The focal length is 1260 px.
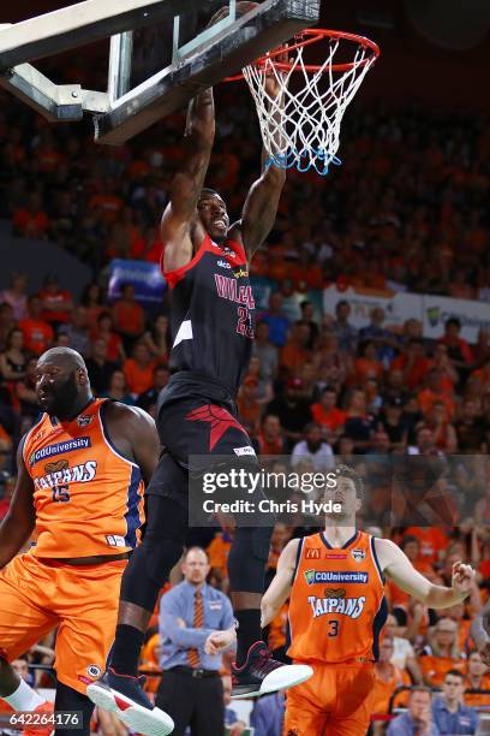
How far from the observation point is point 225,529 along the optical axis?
11.4m

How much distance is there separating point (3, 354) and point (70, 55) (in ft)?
21.5

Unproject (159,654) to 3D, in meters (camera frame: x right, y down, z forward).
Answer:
(-0.64, 2.15, 9.45)

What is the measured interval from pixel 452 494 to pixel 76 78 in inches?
373

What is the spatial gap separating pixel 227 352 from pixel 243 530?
31.5 inches

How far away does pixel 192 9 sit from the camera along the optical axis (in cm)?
475

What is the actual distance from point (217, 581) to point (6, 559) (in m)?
4.17

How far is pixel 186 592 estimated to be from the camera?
9.26 m

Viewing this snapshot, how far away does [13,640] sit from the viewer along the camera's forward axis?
6.10m

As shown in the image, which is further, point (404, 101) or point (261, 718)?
point (404, 101)

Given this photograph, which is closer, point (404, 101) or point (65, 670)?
point (65, 670)

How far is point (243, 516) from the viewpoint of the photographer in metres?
5.30

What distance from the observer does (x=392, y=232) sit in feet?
59.7

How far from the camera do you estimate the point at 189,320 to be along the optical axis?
550 cm

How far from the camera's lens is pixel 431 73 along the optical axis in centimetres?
2088

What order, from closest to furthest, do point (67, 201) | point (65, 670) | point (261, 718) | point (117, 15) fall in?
point (117, 15), point (65, 670), point (261, 718), point (67, 201)

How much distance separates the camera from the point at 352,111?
20.1m

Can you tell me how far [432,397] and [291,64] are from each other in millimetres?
9503

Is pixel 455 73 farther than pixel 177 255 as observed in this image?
Yes

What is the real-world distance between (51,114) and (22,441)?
6.36ft

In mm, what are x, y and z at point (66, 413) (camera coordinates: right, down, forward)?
(-904, 228, 6387)

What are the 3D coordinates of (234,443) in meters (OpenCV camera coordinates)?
(-0.04, 0.32, 5.34)

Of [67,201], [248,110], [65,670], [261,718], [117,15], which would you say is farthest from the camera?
[248,110]
